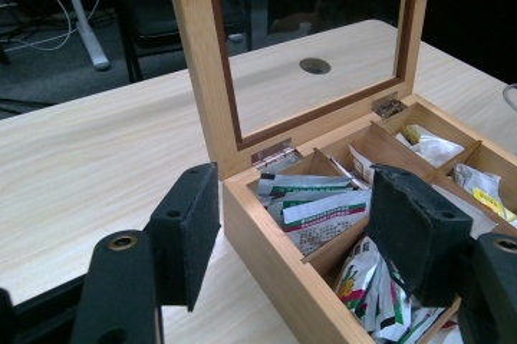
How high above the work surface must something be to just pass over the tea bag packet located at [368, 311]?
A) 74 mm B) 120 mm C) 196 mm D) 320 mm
A)
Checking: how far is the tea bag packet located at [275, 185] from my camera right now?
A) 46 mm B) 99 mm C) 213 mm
C)
